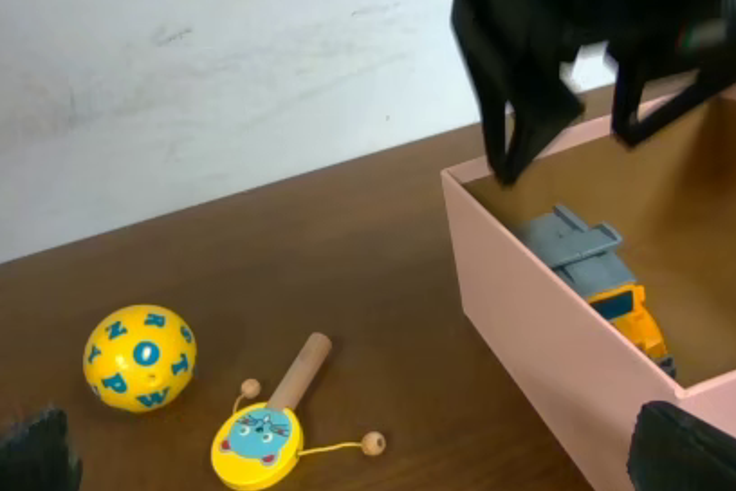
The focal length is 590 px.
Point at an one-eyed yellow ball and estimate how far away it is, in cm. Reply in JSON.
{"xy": [143, 343], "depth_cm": 33.1}
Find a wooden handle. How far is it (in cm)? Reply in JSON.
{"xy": [303, 370], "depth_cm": 34.6}
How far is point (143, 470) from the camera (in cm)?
32.5
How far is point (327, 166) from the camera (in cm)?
62.8
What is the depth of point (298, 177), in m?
0.620
